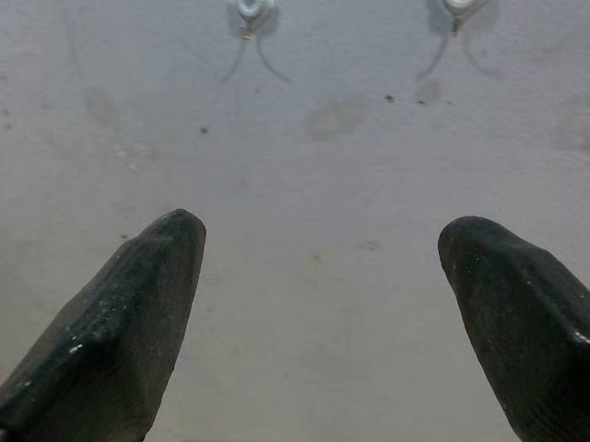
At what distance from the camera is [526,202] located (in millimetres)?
381

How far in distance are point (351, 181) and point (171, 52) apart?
261 millimetres

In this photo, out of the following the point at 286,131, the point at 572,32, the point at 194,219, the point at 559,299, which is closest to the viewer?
the point at 559,299

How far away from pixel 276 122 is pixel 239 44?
0.09 m

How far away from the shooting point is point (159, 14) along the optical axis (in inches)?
16.80

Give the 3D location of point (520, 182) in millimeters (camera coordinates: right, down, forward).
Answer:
(232, -35, 376)

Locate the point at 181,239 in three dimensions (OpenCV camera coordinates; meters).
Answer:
(-0.025, 0.005, 0.084)

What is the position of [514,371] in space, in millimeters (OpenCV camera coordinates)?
(43, 30, 71)

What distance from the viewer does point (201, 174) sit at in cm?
48.5

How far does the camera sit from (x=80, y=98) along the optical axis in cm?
49.9

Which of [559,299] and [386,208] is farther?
[386,208]

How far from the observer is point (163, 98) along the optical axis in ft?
1.52

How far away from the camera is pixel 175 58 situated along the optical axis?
440 mm

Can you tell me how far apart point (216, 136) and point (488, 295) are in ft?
1.38

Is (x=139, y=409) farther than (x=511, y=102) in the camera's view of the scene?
No

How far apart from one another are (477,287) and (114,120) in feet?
1.70

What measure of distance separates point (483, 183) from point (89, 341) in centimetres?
40.4

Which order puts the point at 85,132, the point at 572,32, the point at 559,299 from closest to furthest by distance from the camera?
the point at 559,299
the point at 572,32
the point at 85,132

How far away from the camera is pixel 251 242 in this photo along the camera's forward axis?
1.627 feet

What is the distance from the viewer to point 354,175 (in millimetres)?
422

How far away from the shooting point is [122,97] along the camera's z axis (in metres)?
0.48

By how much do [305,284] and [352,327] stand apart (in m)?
0.08
